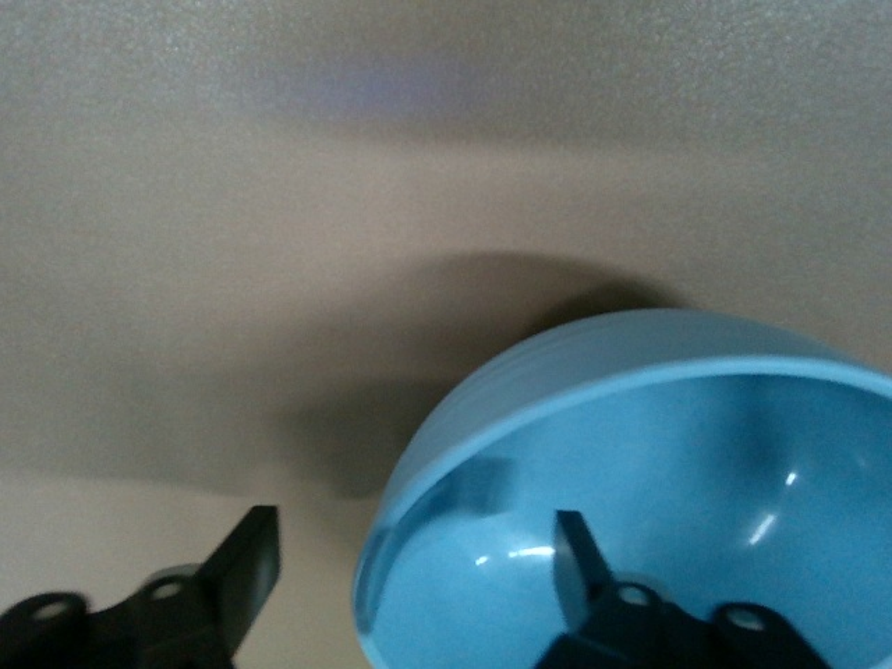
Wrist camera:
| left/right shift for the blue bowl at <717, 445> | 8.7 cm to the right |
